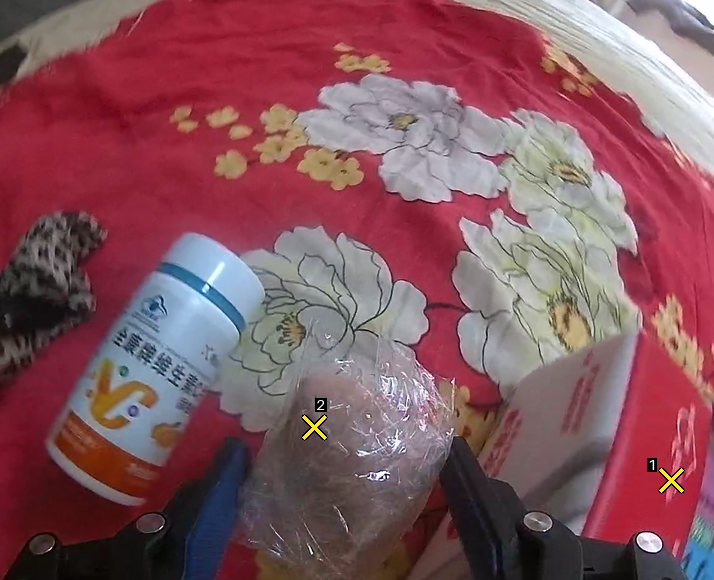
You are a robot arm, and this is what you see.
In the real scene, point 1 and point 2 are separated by 5 inches, point to point.
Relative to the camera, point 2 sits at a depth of 4 inches.
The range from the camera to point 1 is 4 inches.
